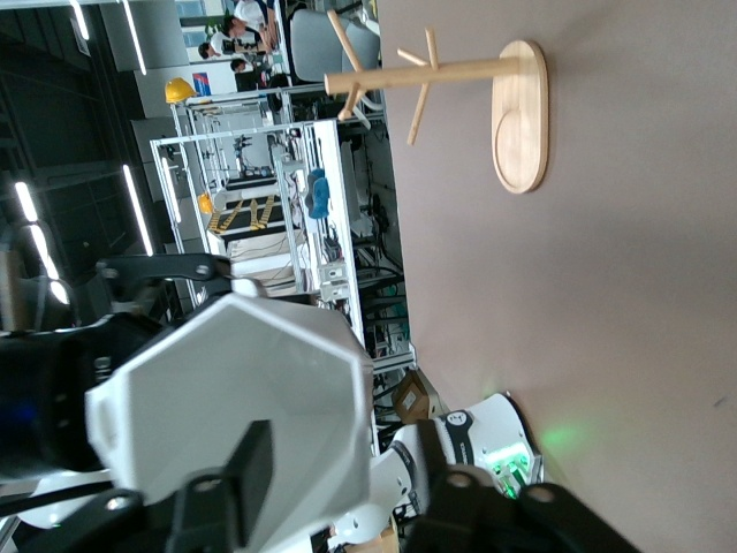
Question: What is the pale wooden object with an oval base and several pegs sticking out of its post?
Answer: It is a wooden stand with pegs, like a mug tree.

Question: How distant is the spot located at (x=236, y=404) from the spot at (x=583, y=108)?
Answer: about 570 mm

Question: depth of the spot located at (x=236, y=404)
Answer: about 182 mm

Question: Which one's further back, the spot at (x=577, y=74) or the spot at (x=660, y=189)?
Answer: the spot at (x=577, y=74)

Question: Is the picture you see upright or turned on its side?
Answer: Turned on its side

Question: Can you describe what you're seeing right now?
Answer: A sideways view of a workshop or lab shows a wooden peg stand on a plain tabletop, white and black robot parts close by, and metal frames and people in the background.

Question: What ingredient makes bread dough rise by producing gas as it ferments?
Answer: Yeast

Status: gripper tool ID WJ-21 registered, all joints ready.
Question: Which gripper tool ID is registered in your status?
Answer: The registered gripper tool ID is WJ-21.

